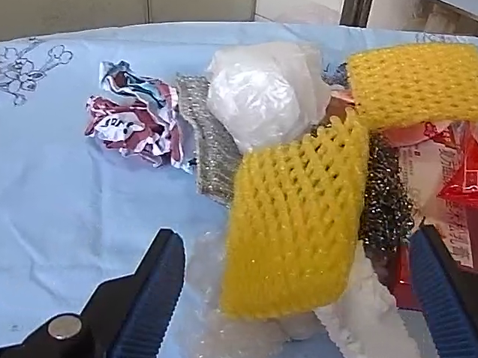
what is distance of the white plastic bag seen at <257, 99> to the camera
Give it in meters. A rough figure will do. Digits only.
0.21
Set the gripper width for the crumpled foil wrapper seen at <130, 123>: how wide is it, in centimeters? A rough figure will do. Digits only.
4
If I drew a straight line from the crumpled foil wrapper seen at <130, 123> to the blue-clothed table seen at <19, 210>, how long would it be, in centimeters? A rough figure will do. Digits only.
8
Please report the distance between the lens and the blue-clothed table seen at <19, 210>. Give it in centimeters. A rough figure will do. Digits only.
22
